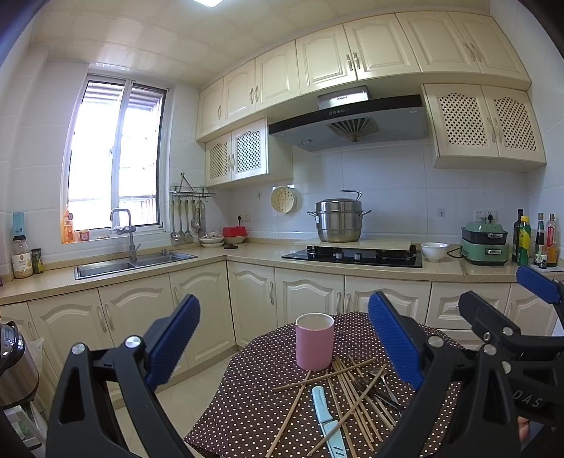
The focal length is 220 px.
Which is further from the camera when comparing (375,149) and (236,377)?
(375,149)

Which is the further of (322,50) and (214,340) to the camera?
(214,340)

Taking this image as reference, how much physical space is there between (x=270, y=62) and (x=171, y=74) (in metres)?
0.92

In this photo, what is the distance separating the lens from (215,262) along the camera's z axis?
135.6 centimetres

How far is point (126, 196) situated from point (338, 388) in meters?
1.81

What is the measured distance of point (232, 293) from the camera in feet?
4.64

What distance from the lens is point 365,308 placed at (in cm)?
90.9

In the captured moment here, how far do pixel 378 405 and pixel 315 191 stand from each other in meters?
1.50

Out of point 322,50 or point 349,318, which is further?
point 322,50

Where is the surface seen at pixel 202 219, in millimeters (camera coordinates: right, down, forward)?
(-715, -89, 1895)

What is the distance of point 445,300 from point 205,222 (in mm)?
1873

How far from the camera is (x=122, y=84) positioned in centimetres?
119.3

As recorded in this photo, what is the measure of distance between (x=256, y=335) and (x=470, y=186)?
1.70 metres

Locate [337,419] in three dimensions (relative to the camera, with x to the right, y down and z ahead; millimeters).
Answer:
(90, 307, 247)

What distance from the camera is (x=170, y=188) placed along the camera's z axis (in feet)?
5.34

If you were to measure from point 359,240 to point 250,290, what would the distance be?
2.364 feet

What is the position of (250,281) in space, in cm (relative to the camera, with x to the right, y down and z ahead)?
(-19.1, 31.9, 130.7)

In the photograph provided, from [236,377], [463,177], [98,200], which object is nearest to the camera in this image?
[236,377]

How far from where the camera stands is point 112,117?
121.2cm

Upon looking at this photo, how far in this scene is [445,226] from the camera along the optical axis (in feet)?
3.64

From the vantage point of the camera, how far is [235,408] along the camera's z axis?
281 mm

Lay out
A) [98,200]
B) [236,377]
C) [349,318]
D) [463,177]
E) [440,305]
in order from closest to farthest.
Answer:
[236,377] → [349,318] → [440,305] → [463,177] → [98,200]

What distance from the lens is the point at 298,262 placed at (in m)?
1.12
